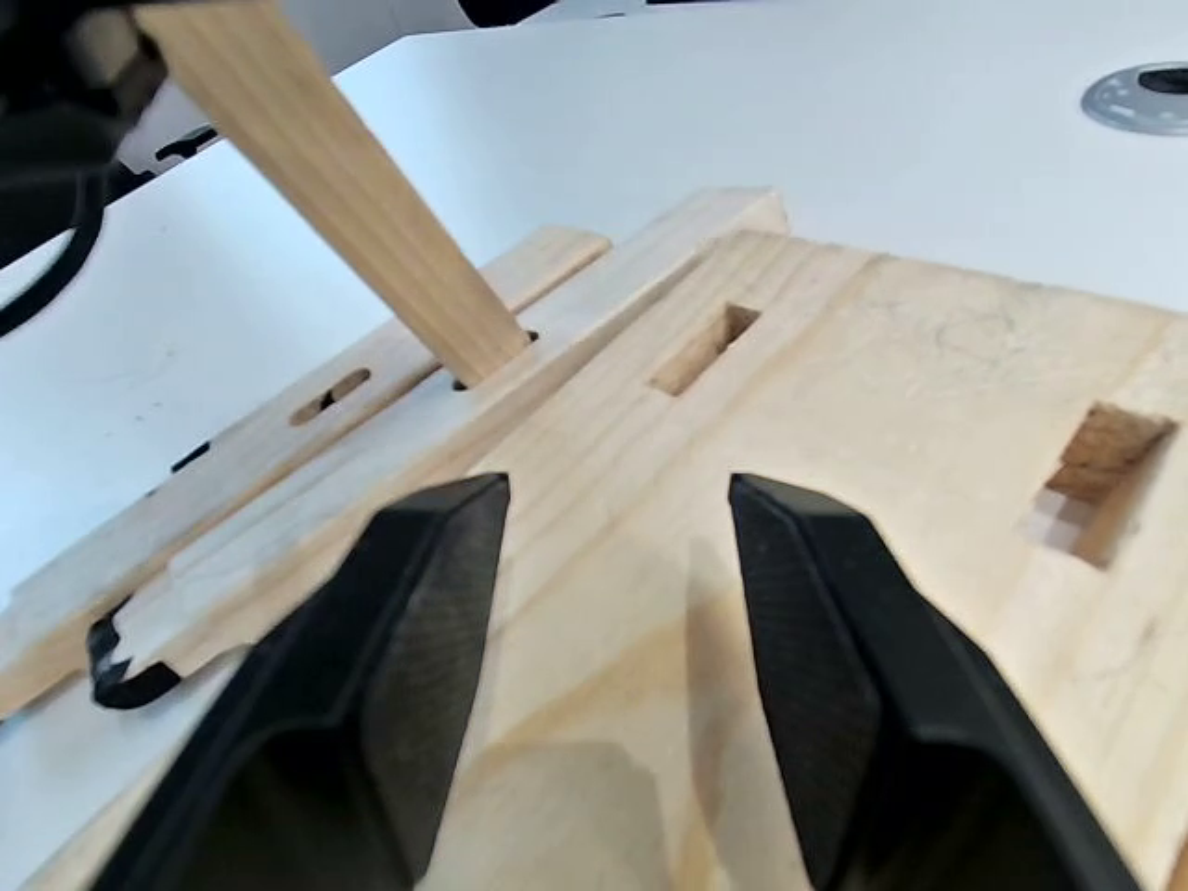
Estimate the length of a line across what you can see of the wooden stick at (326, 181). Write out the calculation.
Physical span ≈ 2.3 cm
Opposite edges: (295, 207), (378, 141)
Apparent span = √((378 − 295)² + (207 − 141)²) = 106 px
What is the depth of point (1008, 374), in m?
0.11
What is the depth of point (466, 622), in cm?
8.4
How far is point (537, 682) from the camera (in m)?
0.10
